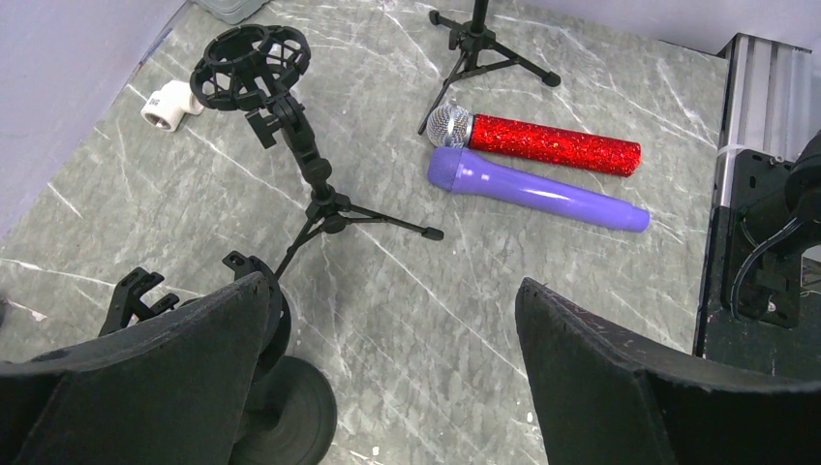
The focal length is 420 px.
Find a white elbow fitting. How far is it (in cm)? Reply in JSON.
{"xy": [172, 102], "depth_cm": 47.3}
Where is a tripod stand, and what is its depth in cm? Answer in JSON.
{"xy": [258, 55], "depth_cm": 29.9}
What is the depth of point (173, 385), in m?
0.088
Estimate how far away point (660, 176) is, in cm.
47.8
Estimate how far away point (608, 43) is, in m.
0.555
